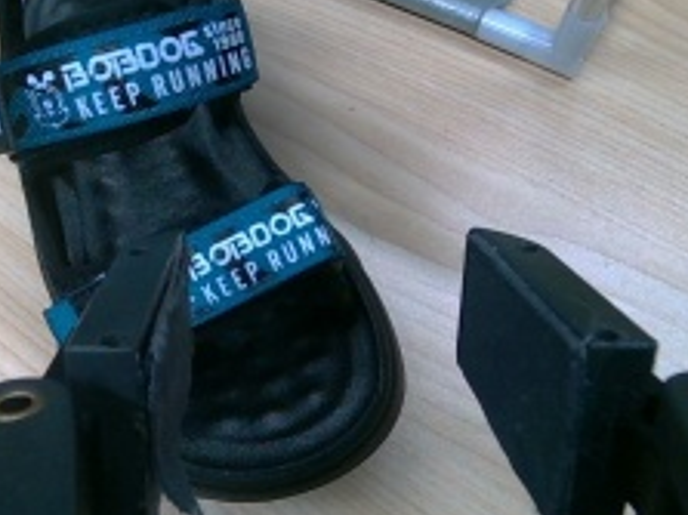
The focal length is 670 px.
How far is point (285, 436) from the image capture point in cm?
15.6

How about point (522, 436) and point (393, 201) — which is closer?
point (522, 436)

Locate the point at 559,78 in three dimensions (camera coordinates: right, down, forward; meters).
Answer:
(0.072, -0.060, 0.232)

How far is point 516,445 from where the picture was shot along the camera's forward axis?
9.1cm

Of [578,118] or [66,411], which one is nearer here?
[66,411]

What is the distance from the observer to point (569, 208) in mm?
215

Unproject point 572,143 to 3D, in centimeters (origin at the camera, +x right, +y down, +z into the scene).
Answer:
(7.2, -3.7, 22.3)

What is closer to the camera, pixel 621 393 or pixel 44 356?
pixel 621 393

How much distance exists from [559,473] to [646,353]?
0.057ft

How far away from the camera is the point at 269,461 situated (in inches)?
6.02

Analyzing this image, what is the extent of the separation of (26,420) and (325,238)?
89 mm

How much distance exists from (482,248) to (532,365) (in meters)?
0.020

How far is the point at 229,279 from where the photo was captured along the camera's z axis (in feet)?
0.469

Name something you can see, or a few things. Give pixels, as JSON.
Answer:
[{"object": "upright sandal", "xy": [189, 248]}]

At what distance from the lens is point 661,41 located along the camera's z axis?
0.237 metres

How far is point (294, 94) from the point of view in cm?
23.1

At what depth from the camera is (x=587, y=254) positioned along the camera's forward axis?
20.9 centimetres

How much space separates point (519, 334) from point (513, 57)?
0.563ft
